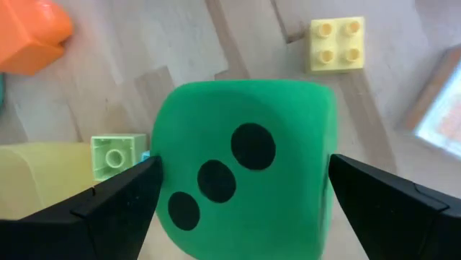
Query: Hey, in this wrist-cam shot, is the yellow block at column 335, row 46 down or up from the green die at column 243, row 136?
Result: up
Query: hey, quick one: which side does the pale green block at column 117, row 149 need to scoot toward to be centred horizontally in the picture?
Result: right
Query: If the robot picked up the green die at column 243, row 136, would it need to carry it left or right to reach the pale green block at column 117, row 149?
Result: left
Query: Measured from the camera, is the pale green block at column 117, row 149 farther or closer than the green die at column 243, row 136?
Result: farther
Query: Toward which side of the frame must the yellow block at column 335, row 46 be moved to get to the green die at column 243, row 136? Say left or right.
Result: left
